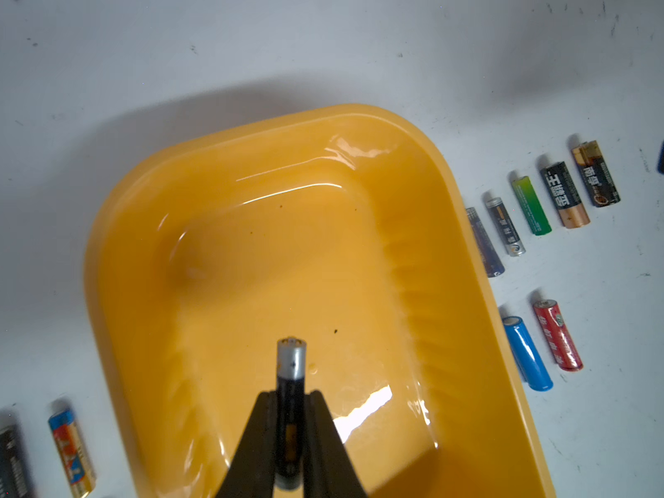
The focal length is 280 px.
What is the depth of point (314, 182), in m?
0.184
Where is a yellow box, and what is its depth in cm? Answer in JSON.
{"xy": [350, 111], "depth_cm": 12.5}
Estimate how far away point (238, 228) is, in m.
0.176
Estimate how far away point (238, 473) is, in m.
0.062
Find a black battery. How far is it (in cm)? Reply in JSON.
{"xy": [290, 370], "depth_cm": 8.8}
